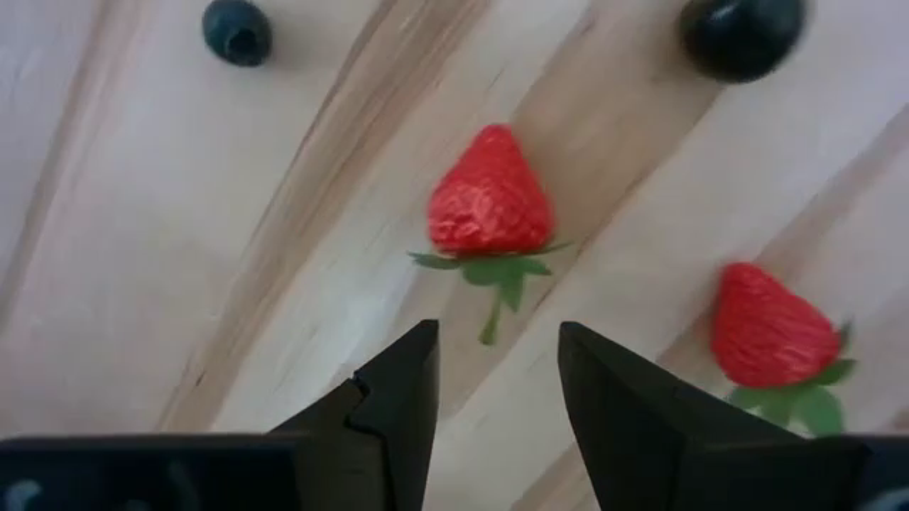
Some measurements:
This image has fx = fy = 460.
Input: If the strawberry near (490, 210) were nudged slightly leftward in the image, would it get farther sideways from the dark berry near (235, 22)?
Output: No
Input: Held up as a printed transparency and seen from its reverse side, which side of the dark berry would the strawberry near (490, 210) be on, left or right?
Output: Left
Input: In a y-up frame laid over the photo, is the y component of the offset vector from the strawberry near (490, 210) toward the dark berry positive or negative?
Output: Positive
